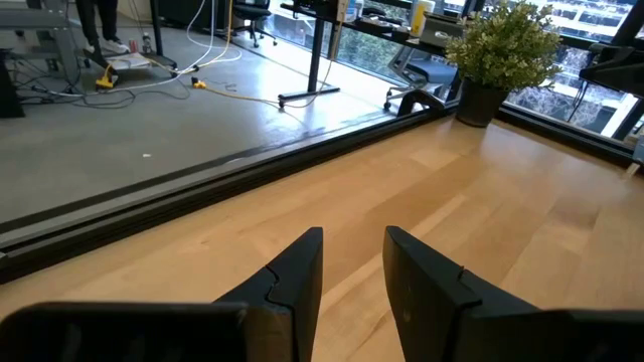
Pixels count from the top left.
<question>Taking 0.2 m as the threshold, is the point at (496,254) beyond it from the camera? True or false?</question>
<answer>true</answer>
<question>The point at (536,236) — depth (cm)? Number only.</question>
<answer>37.3</answer>
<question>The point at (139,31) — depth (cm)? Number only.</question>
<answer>365.4</answer>
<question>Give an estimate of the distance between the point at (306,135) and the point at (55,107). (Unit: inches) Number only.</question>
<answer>67.1</answer>
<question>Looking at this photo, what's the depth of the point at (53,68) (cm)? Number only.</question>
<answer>258.4</answer>
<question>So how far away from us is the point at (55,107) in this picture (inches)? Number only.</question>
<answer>85.5</answer>
